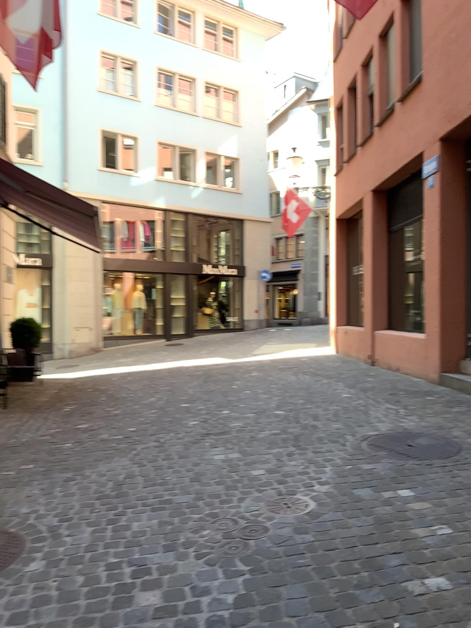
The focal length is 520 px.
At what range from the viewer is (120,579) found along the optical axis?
2.30m

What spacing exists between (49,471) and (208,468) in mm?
1202

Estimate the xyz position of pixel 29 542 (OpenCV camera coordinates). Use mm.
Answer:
(-1067, 1185, 2705)

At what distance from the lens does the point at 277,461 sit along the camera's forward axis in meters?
3.78

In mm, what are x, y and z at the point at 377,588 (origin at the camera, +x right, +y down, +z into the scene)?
(569, 1115, 2115)

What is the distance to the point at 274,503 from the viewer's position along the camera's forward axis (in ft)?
9.94

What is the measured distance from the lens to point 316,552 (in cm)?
243

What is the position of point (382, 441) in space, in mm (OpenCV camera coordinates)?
(1148, 1016, 4121)

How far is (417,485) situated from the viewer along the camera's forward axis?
316 centimetres

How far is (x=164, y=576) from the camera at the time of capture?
230 cm

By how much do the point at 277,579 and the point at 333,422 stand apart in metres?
2.66

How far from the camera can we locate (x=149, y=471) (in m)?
3.71

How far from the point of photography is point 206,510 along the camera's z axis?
298 centimetres

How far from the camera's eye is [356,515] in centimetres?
280
